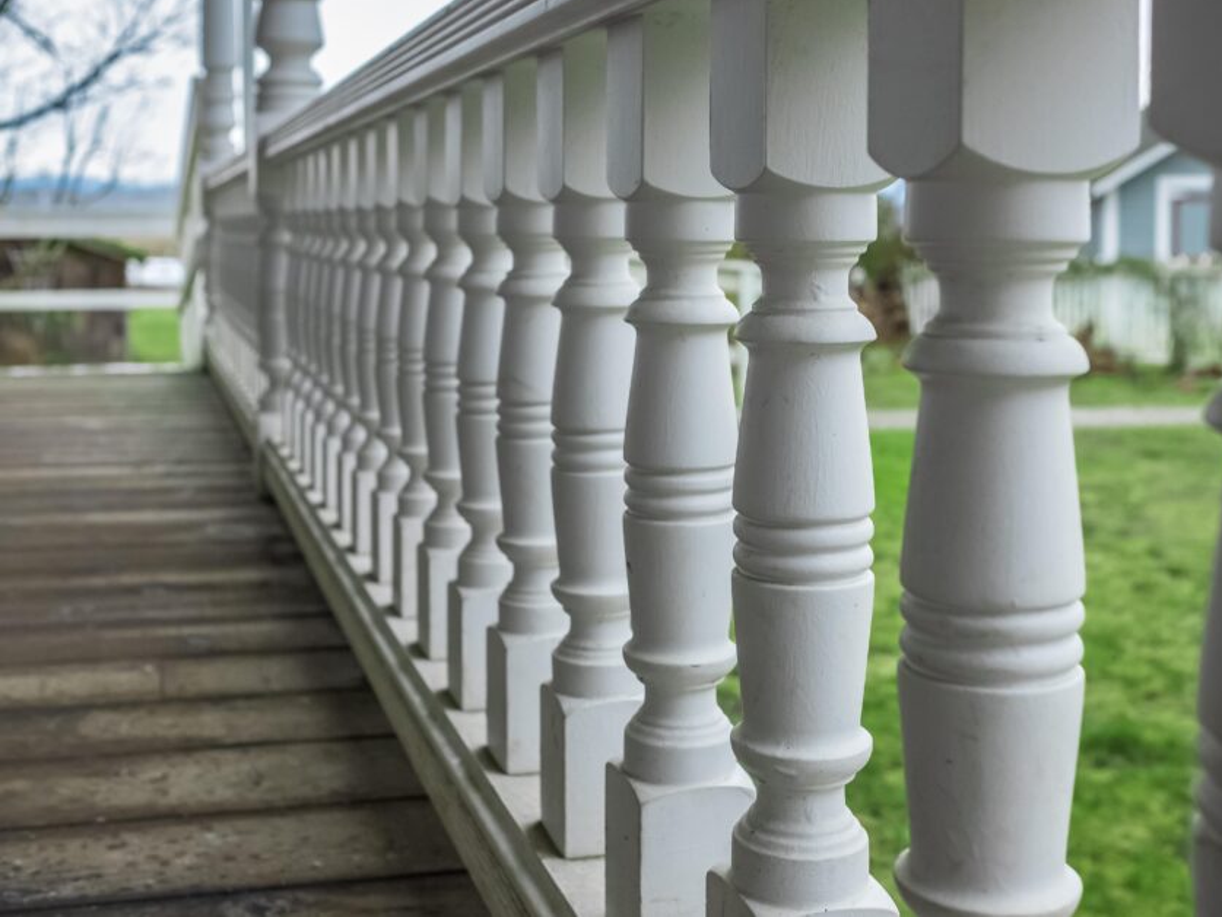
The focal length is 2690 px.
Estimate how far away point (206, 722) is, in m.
2.537
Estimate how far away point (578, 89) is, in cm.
225.9
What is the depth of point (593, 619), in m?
2.278
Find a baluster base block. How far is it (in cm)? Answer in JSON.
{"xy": [578, 767], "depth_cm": 227.7}
